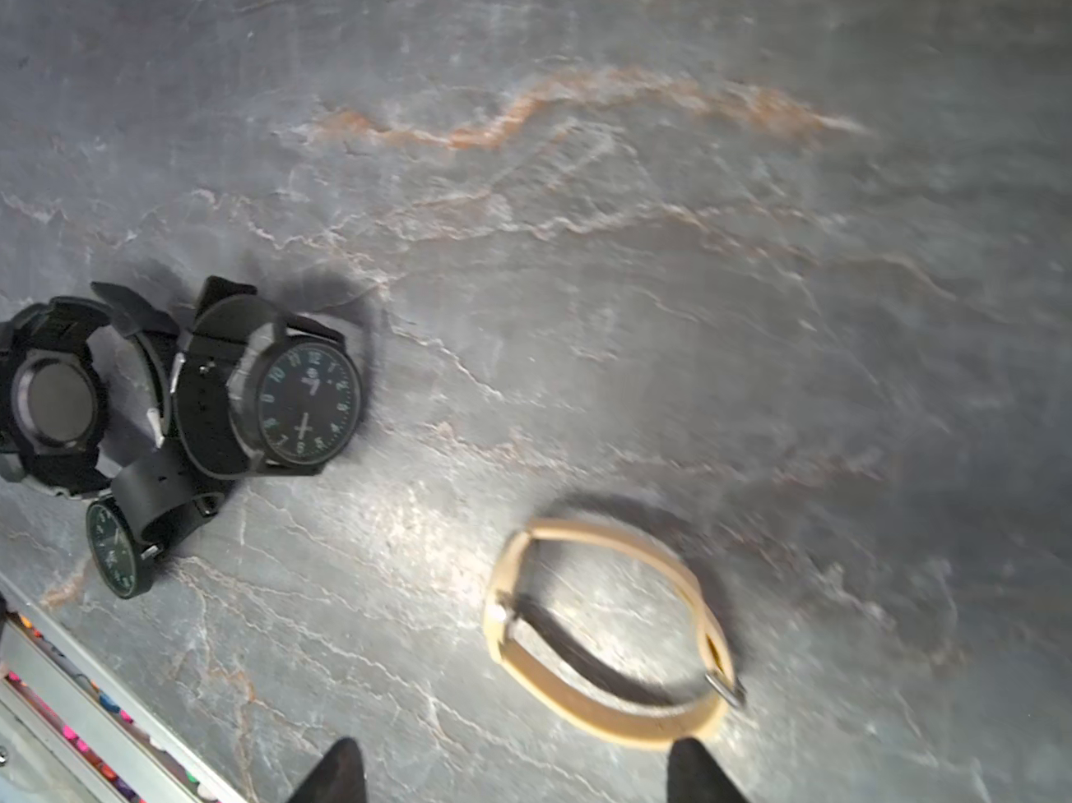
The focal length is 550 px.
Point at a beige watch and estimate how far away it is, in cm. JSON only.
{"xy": [625, 728], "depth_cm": 17.0}
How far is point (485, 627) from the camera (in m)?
0.18
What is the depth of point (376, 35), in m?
0.19
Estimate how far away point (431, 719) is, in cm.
20.0
